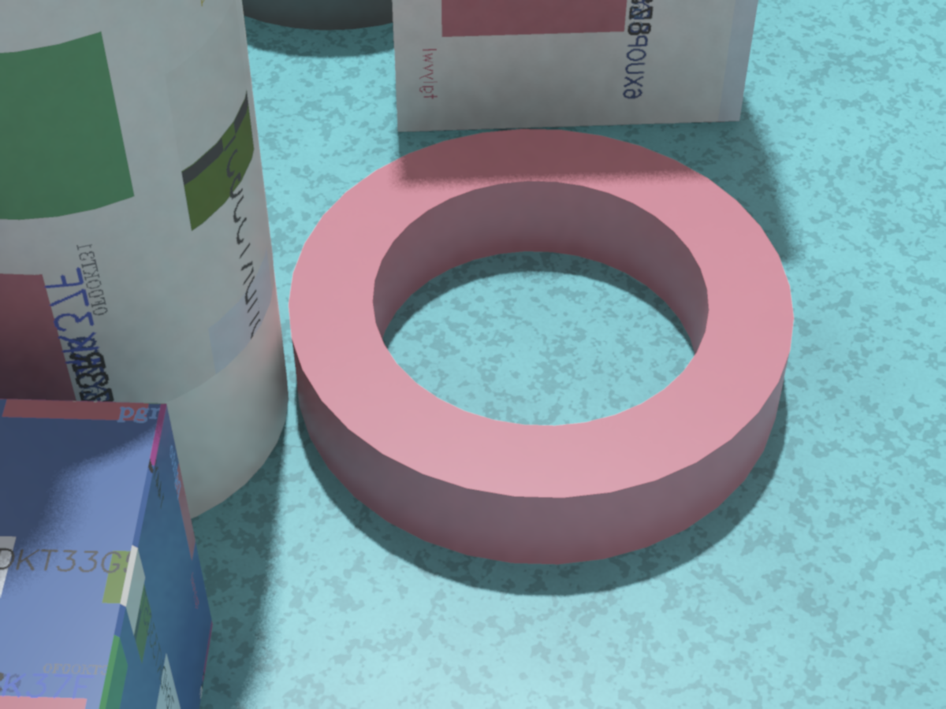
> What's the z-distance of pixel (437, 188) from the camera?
Around 40.5 cm
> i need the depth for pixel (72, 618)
Around 26.7 cm
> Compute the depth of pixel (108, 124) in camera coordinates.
Around 28.4 cm
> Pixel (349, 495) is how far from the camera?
Around 37.4 cm
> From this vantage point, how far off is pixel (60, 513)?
Around 28.0 cm
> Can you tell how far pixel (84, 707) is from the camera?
Around 25.6 cm
